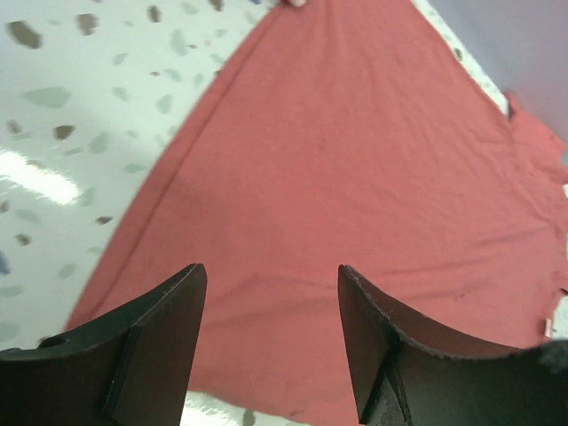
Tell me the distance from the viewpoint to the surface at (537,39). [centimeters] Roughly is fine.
49 cm
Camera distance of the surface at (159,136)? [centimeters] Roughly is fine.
26 cm
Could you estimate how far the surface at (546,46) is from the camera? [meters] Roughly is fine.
0.49 m
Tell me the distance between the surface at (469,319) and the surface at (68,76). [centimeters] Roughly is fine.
48 cm
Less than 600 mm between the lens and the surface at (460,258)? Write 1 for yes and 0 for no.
1
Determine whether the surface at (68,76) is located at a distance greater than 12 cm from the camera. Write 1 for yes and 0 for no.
1
